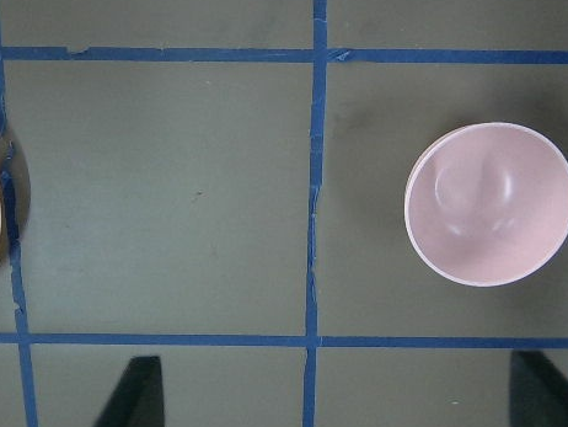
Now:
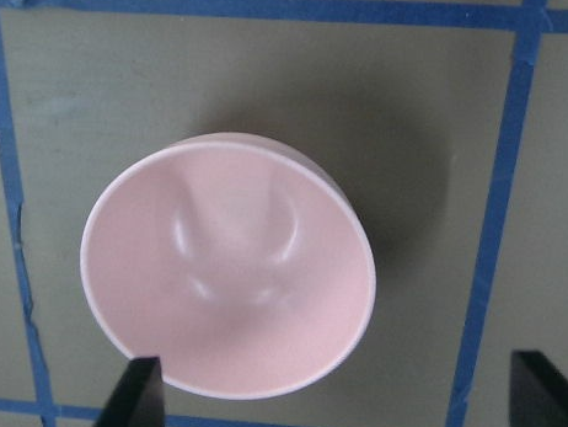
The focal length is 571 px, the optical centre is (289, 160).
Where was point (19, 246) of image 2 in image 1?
[313, 216]
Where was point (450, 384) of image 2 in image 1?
out of view
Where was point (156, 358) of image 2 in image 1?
on the gripper
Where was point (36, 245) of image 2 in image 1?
[325, 215]
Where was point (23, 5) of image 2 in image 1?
[344, 60]
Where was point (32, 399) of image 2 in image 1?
[302, 334]
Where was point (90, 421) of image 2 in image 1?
[342, 348]
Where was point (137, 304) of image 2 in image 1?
[416, 237]
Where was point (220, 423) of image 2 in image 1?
[434, 341]
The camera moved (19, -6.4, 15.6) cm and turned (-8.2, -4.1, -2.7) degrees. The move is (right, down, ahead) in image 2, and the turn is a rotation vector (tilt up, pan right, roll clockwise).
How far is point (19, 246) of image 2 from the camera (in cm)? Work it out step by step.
Match in image 1: (313, 216)
Lens distortion: small
With the camera's turn undone = (313, 216) rotated by (8.2, 4.1, 2.7) degrees = (353, 136)
Parallax in x = 353 − 19 = 334 px
Pixels from centre = 353 − 289 = 64 px
Depth = (focal length × move right − pixels from centre × move ahead) / parallax = (571 × 19 − 64 × 15.6) / 334 = (10849 − 998.4) / 334 = 9850.6 / 334 = 29.5 cm
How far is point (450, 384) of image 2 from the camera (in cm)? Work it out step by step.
Match in image 1: out of view, so can't triangulate
Estimated depth ≈ 30.5 cm
